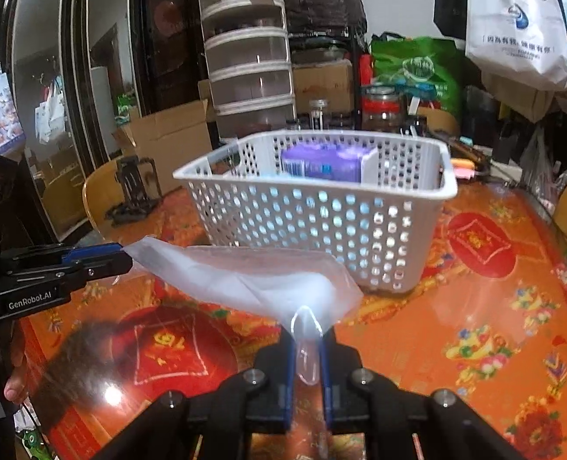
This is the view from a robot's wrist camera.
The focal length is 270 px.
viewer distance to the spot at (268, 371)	3.4 in.
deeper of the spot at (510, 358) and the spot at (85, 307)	The spot at (85, 307).
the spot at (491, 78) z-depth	22.6 in.
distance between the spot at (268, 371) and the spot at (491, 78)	39.5 in.
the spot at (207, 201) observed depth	11.6 in.
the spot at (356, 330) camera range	9.1 in.
